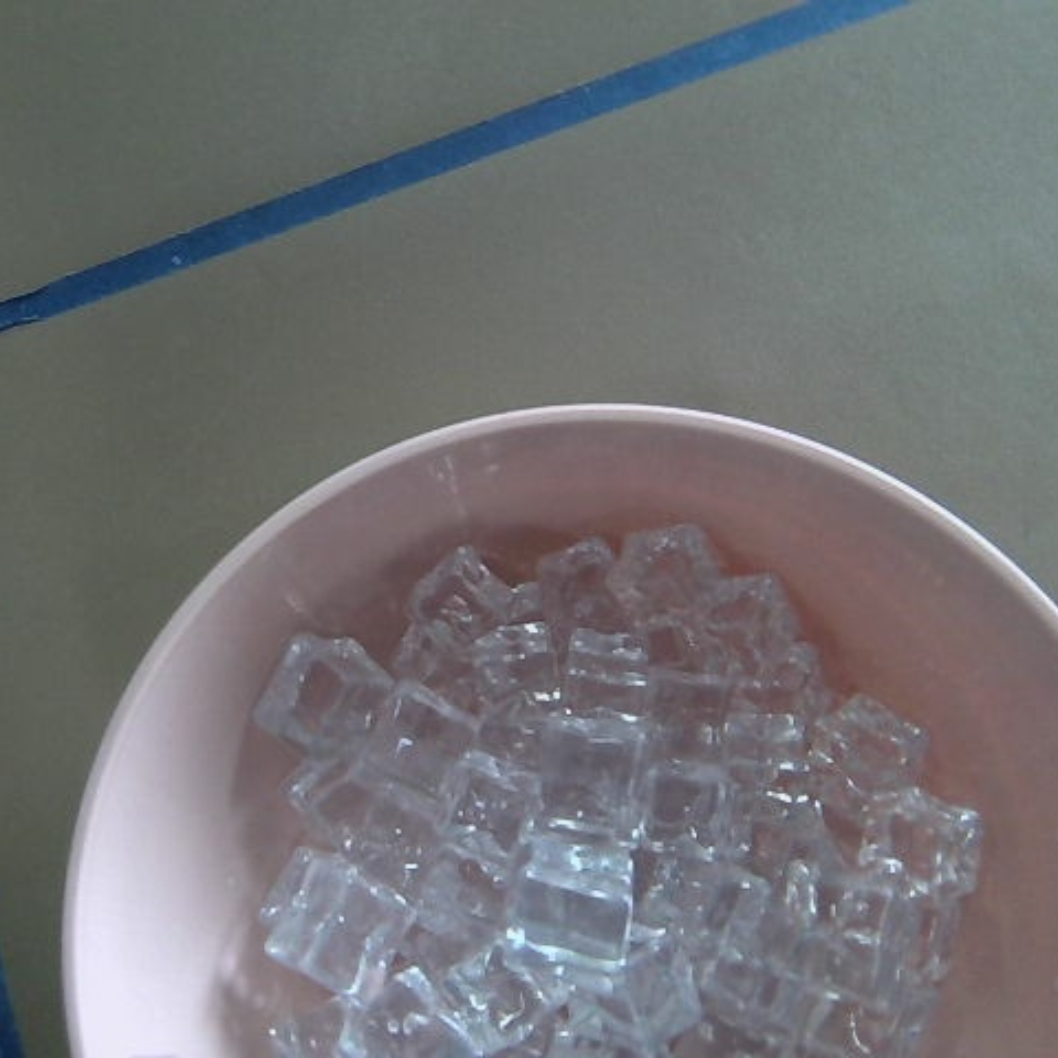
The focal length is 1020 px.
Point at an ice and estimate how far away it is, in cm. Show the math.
Location: (325, 693)
Edges: (296, 748), (352, 640)
Size in the image = √((352 - 296)² + (748 - 640)²) = 122 px
Real size ≈ 2.9 cm
Depth = focal length × real size / size in the image = 1020 × 2.9 / 122 = 24.2 cm
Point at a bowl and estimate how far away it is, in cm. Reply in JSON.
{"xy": [922, 618], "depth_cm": 20.4}
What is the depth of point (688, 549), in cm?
23.6
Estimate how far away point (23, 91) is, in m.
0.315
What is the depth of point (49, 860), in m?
0.300
